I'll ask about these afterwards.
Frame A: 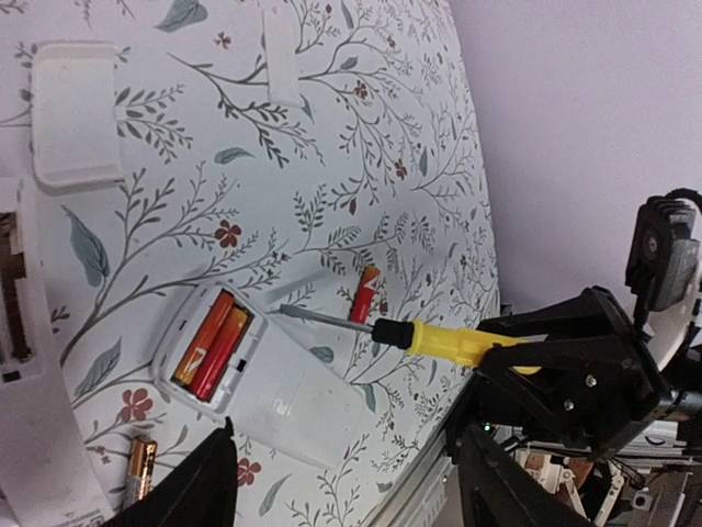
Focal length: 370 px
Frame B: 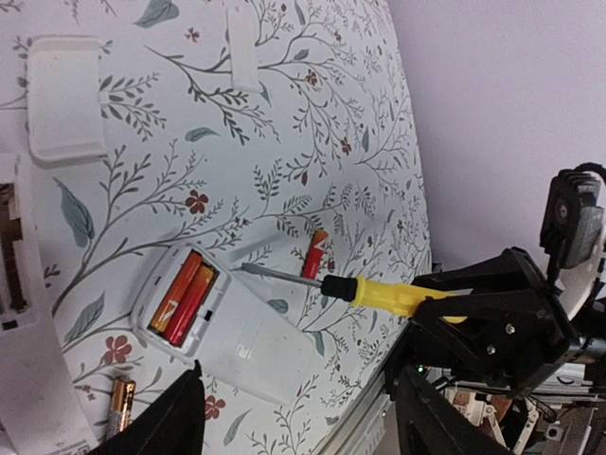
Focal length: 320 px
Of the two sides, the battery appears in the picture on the left.
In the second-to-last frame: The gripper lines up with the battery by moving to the left.
